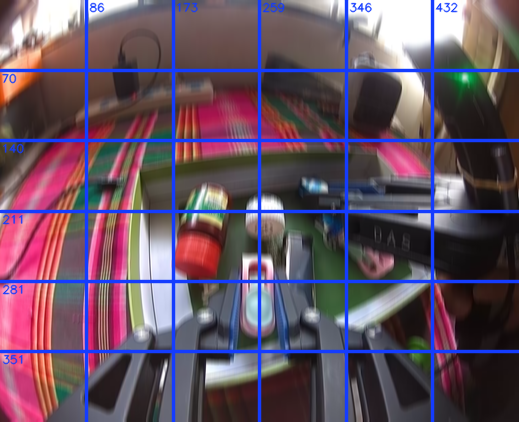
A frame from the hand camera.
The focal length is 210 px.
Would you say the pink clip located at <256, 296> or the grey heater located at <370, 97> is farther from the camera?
the grey heater
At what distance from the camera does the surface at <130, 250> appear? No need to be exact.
about 4 inches
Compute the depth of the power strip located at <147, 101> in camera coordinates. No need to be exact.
about 11 inches
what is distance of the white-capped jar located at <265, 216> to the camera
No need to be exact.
about 5 inches
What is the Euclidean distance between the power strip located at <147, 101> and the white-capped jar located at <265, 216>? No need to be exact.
about 12 inches
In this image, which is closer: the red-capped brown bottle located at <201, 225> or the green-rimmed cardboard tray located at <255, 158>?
the red-capped brown bottle
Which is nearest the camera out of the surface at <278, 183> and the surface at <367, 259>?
the surface at <367, 259>
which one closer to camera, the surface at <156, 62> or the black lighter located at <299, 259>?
the black lighter located at <299, 259>
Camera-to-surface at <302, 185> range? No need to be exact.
about 7 inches
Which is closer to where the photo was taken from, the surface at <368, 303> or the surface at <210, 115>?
the surface at <368, 303>
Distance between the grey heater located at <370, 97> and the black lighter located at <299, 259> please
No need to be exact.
about 12 inches
